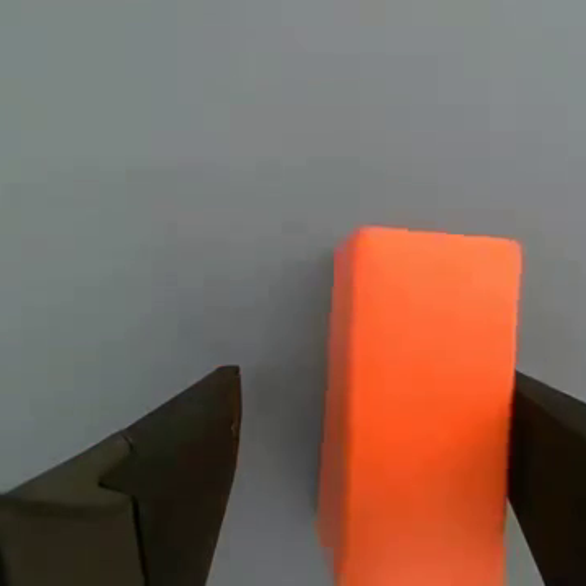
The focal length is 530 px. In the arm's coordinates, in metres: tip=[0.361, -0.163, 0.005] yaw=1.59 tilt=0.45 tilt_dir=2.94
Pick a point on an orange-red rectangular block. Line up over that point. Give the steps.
Orange-red rectangular block: at (424, 391)
Where the gripper would land: (359, 386)
Gap right in the picture ≈ 0.006 m
Gap up in the picture ≈ 0.001 m
Picture right, in the arm's axes = (cos(yaw), sin(yaw)) = (cos(1.59), sin(1.59)) = (-0.019, 1.000)
Picture up, in the arm's axes = (-sin(yaw), cos(yaw)) = (-1.000, -0.019)
Move = gap right × picture right + gap up × picture up = 0.006 × (-0.019, 1.000) + 0.001 × (-1.000, -0.019) = (-0.001, 0.006) m
New position = tip + move = (0.361, -0.163) + (-0.001, 0.006) = (0.360, -0.157) m
Length of the move = √((-0.001)² + 0.006²) = 0.006 m
Lined up before the move (within 0.02 m)? 0.006 < 0.02, so yes
